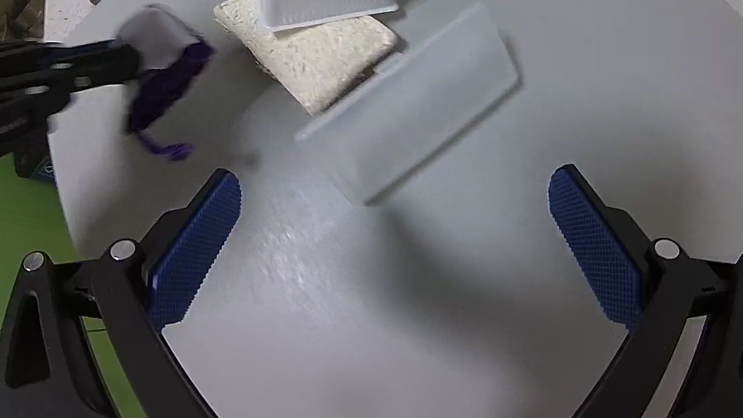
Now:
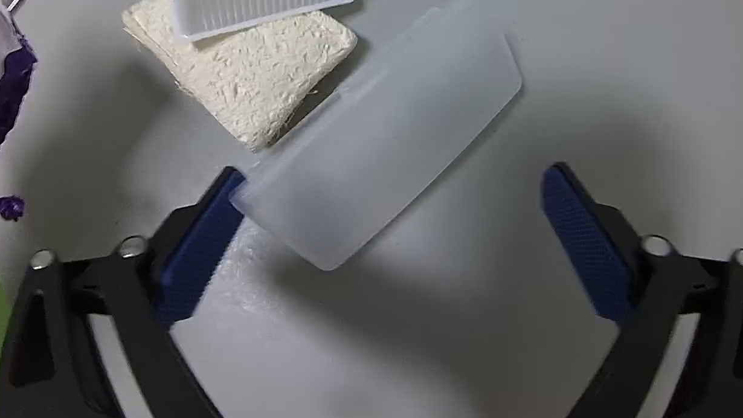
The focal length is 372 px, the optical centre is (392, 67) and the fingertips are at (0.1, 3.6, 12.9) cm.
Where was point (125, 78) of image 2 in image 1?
[215, 57]
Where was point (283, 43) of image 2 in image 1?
[340, 38]
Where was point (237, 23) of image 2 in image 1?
[307, 21]
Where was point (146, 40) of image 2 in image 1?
[234, 29]
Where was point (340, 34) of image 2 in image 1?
[384, 34]
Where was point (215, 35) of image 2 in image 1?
[291, 29]
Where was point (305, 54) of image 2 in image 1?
[356, 46]
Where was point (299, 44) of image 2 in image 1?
[352, 39]
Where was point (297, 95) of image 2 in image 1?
[348, 75]
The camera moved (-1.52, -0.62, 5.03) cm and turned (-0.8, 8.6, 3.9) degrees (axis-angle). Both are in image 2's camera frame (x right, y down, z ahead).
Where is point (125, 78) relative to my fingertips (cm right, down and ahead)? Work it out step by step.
In image 1: (215, 57)
Lens distortion: too large to triangulate
Depth ~ 15.9 cm
Right of the camera ~ -14.0 cm
Down from the camera ~ 0.6 cm
From the fingertips = (right, down, depth) - fingertips = (-14.0, 0.6, 15.9) - (0.1, 3.6, 12.9) = (-14.1, -3.0, 3.0) cm
If I closed now, would that point be between the fingertips? no
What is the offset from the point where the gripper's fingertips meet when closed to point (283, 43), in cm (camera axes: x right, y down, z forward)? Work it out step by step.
In image 1: (340, 38)
Lens distortion: small
Without the rotation = (340, 38) rotated by (0.8, -8.6, -3.9) degrees = (279, 37)
Disparity in y = 37 - 43 = -6 px, too small to triangulate
Depth ~ 14.0 cm
Right of the camera = (x - centre x) * depth / focal length = (283 - 392) * 14.0 / 372 = -4.1 cm
Down from the camera = (y - centre y) * depth / focal length = (43 - 67) * 14.0 / 372 = -0.9 cm
From the fingertips = (right, down, depth) - fingertips = (-4.1, -0.9, 14.0) - (0.1, 3.6, 12.9) = (-4.2, -4.5, 1.1) cm
If I closed now, would that point be between the fingertips? no
